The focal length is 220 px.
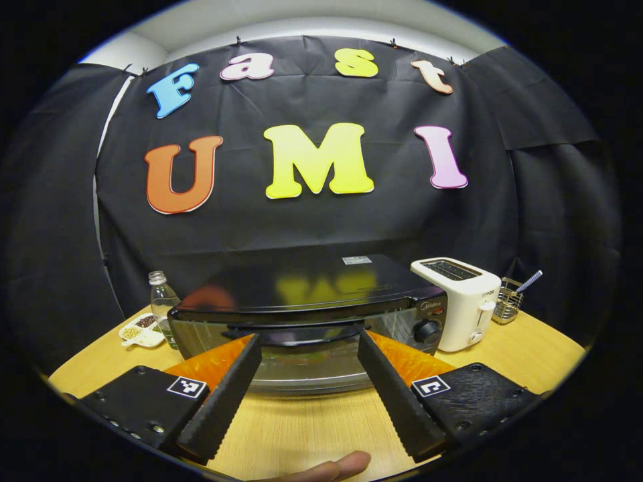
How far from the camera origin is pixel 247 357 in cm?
10.5

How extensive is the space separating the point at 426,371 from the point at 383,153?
0.73m

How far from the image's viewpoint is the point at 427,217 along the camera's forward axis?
2.143 feet

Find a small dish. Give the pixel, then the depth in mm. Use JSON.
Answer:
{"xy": [141, 331], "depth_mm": 342}

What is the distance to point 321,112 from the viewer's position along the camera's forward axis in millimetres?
647

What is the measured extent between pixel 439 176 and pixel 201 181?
801 millimetres

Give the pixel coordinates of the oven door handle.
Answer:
(300, 335)

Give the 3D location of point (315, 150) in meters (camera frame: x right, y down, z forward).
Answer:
(-0.016, -0.336, 0.648)

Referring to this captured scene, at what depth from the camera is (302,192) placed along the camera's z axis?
657 mm

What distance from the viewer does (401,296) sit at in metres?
0.21

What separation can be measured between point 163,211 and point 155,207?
3.9cm

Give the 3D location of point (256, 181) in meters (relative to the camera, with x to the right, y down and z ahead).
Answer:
(-0.205, -0.217, 0.633)

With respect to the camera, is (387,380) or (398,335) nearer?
(387,380)

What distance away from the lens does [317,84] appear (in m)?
0.63

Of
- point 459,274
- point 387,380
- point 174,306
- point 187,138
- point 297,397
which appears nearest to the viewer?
point 387,380

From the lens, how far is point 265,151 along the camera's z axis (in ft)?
2.06

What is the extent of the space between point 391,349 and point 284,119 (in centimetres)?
78.2

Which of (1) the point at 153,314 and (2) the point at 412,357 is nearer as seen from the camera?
(2) the point at 412,357

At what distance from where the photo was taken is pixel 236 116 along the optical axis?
60.0 cm
